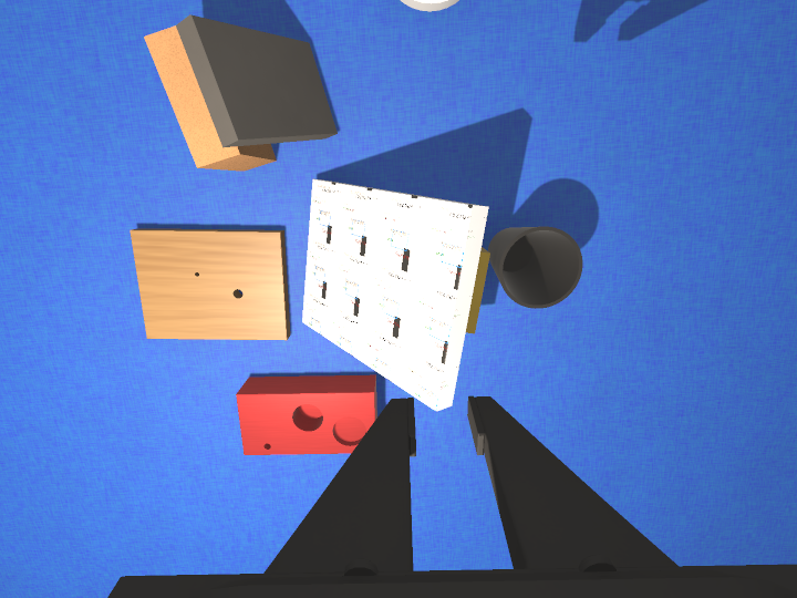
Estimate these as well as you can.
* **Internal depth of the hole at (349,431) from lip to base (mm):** 8
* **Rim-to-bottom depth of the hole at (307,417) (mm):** 25
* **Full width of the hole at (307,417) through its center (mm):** 32
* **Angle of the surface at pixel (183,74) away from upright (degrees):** 90
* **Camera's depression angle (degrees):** 74
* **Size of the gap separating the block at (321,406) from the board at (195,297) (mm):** 48
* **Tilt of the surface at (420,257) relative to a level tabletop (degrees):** 49
